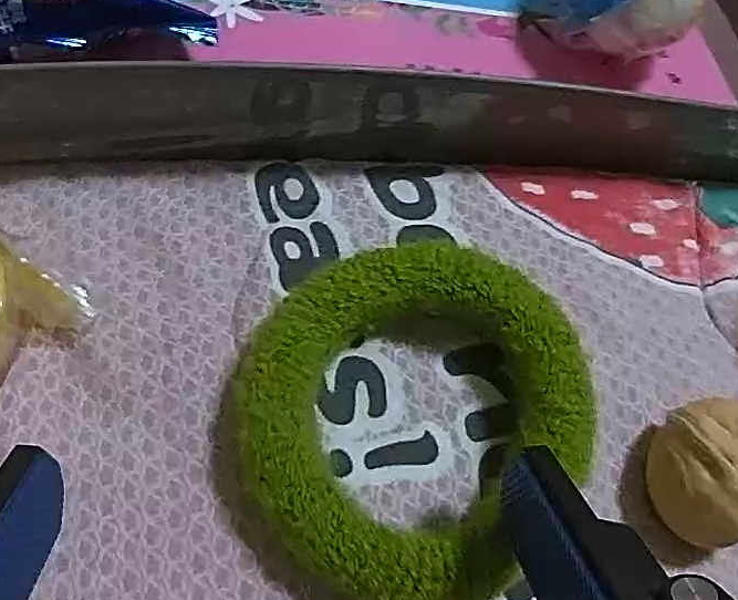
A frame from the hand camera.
[request] Let me know the depth of the point at (498,560). Measure in cm. Tell me briefly.
[reply] 12.0 centimeters, roughly.
[request] Let me know the depth of the point at (427,114). Measure in cm. Tell me briefly.
[reply] 16.7 centimeters, roughly.
[request] Let me know the depth of the point at (53,309). Measure in cm. Tell me briefly.
[reply] 13.3 centimeters, roughly.
[request] Let me know the depth of the point at (459,282). Measure in cm. Tell me briefly.
[reply] 14.4 centimeters, roughly.
